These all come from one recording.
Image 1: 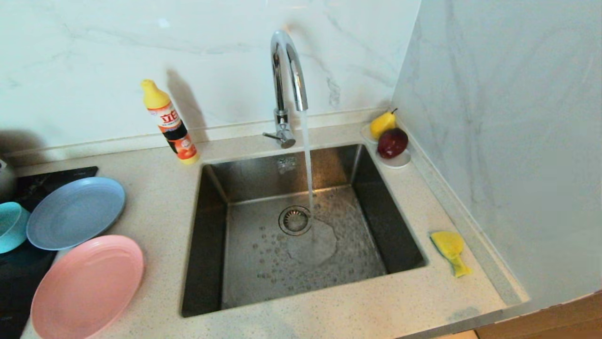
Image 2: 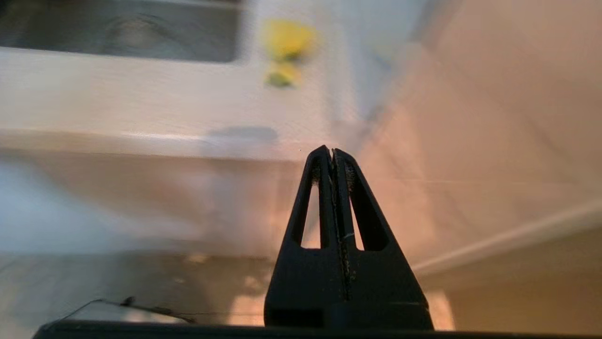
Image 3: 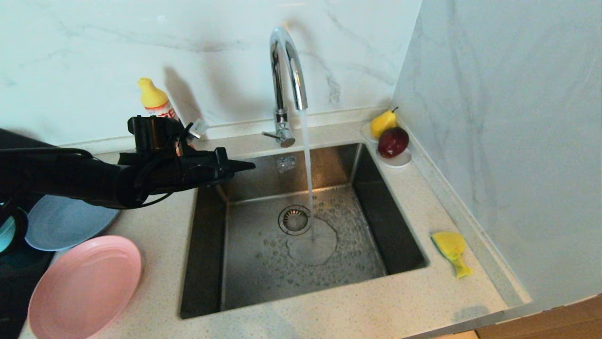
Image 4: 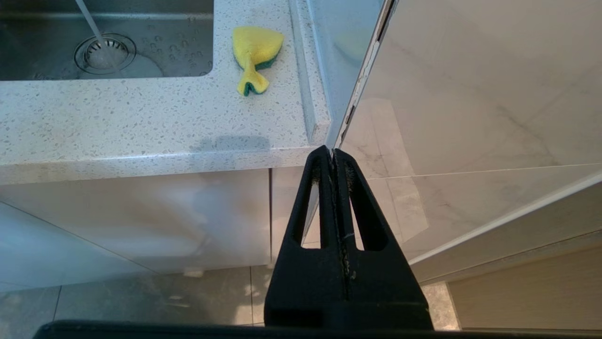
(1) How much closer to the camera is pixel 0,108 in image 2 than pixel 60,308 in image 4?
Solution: 72.0 centimetres
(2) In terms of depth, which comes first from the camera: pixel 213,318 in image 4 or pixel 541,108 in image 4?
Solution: pixel 541,108 in image 4
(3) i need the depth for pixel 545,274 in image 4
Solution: approx. 76.6 centimetres
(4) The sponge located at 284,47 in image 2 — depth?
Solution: approx. 34.4 centimetres
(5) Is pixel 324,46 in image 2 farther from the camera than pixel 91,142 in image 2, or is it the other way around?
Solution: pixel 324,46 in image 2
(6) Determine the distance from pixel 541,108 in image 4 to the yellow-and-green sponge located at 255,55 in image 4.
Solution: approx. 27.6 centimetres
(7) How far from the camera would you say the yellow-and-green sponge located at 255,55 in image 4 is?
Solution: approx. 33.6 centimetres
